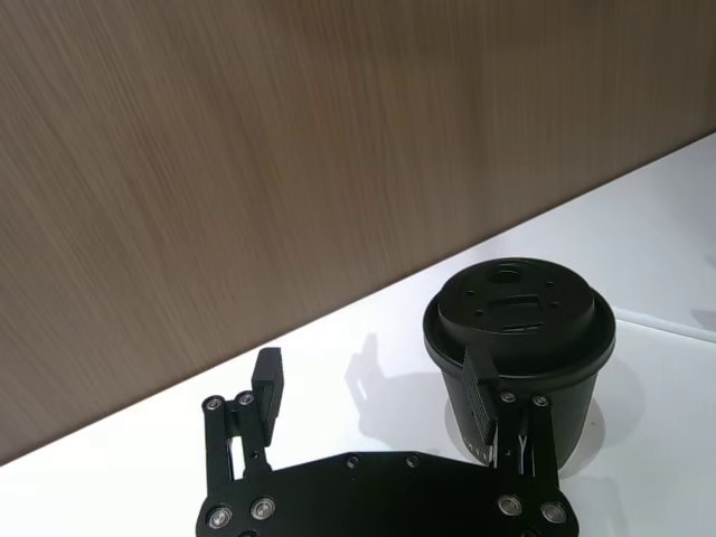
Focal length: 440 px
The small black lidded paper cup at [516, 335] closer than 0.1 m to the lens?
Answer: No.
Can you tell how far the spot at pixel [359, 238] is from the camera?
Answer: Roughly 0.400 m from the viewpoint.
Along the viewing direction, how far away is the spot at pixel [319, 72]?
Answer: Its depth is about 0.329 m.
